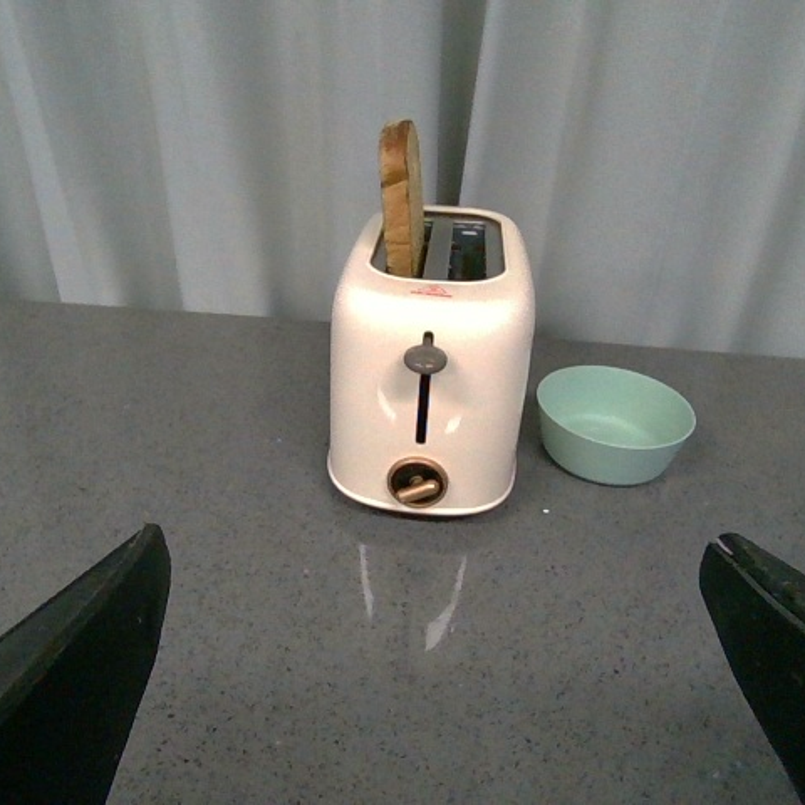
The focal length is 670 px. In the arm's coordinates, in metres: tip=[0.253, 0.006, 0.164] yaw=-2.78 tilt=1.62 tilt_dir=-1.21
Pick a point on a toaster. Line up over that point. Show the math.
Toaster: at (431, 347)
Where the gripper would land: below the image
Offset right in the image ≈ 0.029 m
Offset up in the image ≈ 0.266 m
Image right, in the arm's axes = (cos(yaw), sin(yaw)) = (cos(-2.78), sin(-2.78)) = (-0.935, -0.354)
Image up, in the arm's axes = (-sin(yaw), cos(yaw)) = (0.354, -0.935)
Move = offset right * image right + offset up * image up = 0.029 * (-0.935, -0.354) + 0.266 * (0.354, -0.935) = (0.067, -0.259) m
New position = tip + move = (0.253, 0.006) + (0.067, -0.259) = (0.320, -0.253) m
Length of the move = sqrt(0.067^2 + (-0.259)^2) = 0.268 m
Lined up before moving (within 0.02 m)? 0.268 >= 0.02, so no
